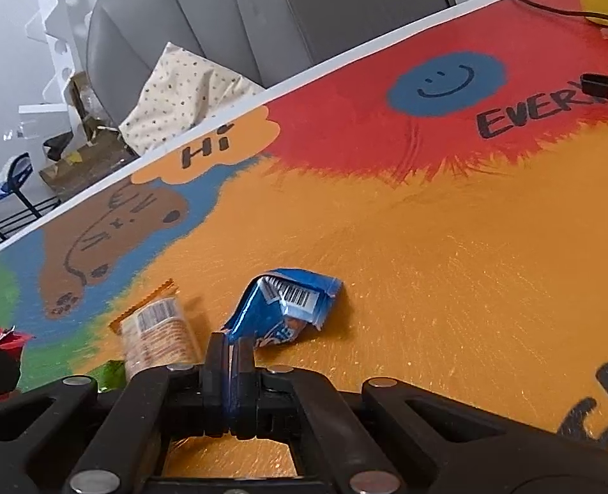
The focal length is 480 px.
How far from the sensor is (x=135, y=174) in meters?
0.46

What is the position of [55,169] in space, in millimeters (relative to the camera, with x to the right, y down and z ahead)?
(-959, -303, 1661)

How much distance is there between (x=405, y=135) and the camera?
12.48 inches

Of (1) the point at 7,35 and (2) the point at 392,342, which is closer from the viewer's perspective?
(2) the point at 392,342

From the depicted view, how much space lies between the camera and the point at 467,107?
30.9 centimetres

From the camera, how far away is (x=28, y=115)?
1.49 meters

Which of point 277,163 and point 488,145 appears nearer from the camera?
point 488,145

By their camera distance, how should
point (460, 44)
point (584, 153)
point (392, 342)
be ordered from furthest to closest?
point (460, 44) → point (584, 153) → point (392, 342)

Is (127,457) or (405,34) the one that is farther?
(405,34)

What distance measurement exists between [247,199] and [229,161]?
69 mm

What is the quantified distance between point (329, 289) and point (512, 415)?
105 millimetres

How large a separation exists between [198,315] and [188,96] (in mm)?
759

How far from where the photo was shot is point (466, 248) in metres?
0.23

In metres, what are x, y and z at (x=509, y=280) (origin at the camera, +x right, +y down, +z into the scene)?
(0.096, 0.016, 0.207)

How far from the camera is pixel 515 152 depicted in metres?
0.26

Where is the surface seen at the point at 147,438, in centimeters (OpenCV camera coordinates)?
(-2.4, 3.1, 6.9)

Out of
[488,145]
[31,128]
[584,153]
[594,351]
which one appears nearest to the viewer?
[594,351]

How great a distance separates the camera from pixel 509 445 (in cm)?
6.7

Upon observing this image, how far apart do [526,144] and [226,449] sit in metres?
0.23

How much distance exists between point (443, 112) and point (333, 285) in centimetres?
16.4

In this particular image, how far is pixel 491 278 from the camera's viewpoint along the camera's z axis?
0.696 ft

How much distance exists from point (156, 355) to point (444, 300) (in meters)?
0.14

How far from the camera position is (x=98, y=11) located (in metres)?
0.90
